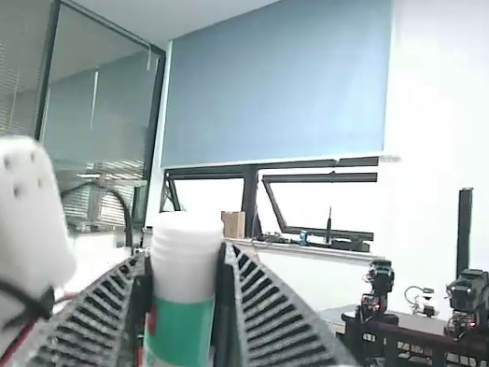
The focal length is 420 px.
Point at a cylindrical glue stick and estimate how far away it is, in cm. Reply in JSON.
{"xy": [178, 339], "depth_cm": 12.8}
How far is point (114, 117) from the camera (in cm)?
335.1
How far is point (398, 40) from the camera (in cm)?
218.1
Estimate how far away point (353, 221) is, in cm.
225.1
